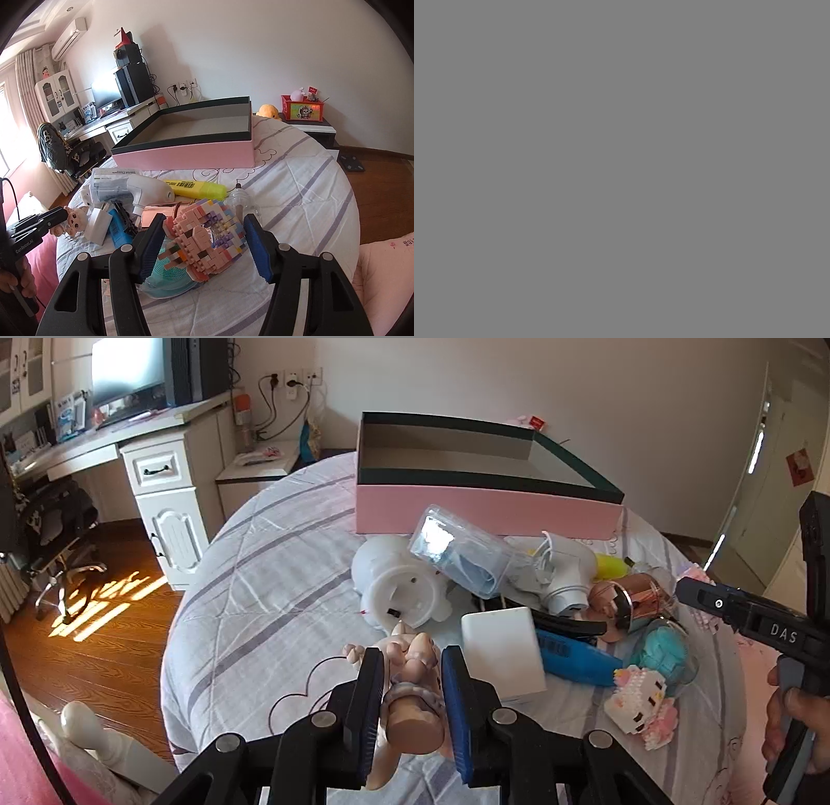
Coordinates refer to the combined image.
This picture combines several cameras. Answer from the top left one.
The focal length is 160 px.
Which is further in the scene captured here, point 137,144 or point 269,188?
point 137,144

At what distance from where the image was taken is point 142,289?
0.115 metres

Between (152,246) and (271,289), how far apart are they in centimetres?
10.3

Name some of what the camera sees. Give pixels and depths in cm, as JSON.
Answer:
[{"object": "pink box", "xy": [186, 152], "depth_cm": 24.4}]

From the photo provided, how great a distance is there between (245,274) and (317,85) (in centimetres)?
148.6

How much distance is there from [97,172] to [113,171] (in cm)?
2.6

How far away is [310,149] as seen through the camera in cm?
22.9

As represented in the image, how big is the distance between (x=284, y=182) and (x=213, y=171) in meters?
0.108

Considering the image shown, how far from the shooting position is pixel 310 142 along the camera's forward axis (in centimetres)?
24.7

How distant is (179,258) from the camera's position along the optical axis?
0.309 ft

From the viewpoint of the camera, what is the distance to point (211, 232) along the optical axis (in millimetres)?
102

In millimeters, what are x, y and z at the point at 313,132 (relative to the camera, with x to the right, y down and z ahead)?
(747, -303, 877)

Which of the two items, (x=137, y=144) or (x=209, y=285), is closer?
(x=209, y=285)

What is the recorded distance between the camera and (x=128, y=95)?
109.5 centimetres

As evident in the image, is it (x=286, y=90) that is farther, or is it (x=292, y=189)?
(x=286, y=90)

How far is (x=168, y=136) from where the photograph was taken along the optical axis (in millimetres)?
395

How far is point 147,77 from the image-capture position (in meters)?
1.180

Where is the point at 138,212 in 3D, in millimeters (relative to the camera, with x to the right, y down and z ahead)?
(-81, 44, 182)
